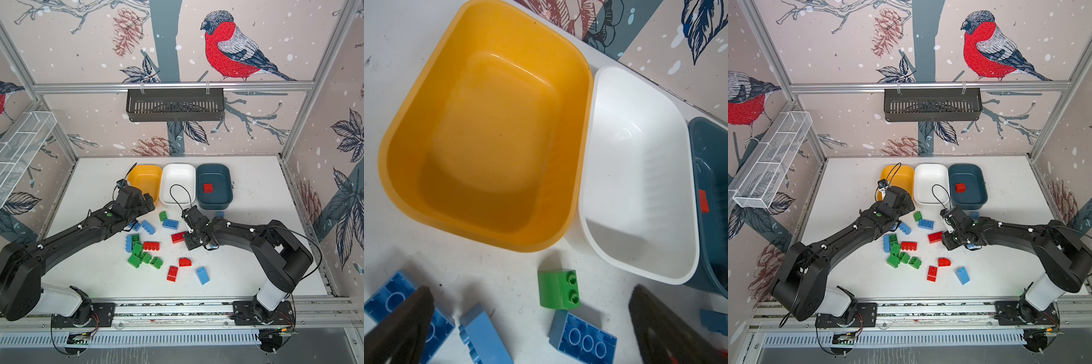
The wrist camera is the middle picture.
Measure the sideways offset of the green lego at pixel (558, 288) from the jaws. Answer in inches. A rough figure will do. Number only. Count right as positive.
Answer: 1
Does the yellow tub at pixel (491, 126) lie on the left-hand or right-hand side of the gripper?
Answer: left
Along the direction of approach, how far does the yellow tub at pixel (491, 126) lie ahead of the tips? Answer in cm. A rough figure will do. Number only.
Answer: 19
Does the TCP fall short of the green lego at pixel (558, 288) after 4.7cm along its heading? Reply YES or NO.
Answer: YES
